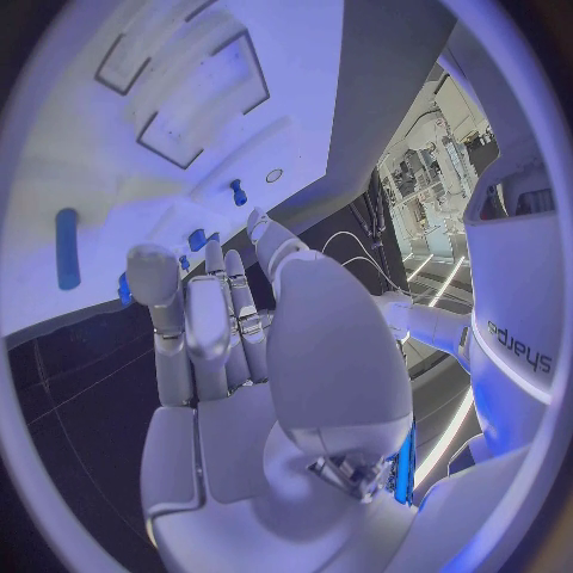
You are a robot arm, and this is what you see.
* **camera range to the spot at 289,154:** 16.2 centimetres
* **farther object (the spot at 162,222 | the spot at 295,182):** the spot at 295,182
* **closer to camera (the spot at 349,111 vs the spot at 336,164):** the spot at 349,111
